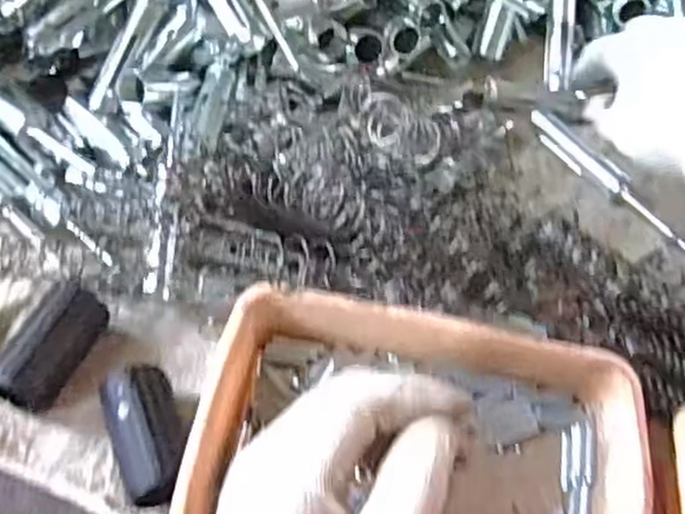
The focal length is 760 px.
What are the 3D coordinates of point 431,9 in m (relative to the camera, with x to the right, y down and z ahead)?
(0.059, -0.165, 0.510)

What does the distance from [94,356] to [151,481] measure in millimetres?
88

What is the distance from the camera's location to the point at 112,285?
41.6 centimetres

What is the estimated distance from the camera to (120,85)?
1.545ft

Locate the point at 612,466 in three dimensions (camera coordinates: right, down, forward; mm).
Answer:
(126, 99, 361)

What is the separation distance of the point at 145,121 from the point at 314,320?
0.18m

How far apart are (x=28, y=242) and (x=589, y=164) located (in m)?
0.35

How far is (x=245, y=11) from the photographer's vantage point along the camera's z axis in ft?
1.42

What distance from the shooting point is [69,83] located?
49.8 cm

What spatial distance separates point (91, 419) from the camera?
0.39 metres

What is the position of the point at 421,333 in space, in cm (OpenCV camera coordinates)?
(3.9, 3.8, 38.4)

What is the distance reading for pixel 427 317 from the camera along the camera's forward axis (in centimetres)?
38.3

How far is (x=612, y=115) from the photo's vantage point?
1.344ft

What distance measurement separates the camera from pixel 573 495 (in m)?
0.38

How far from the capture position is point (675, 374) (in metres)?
0.40
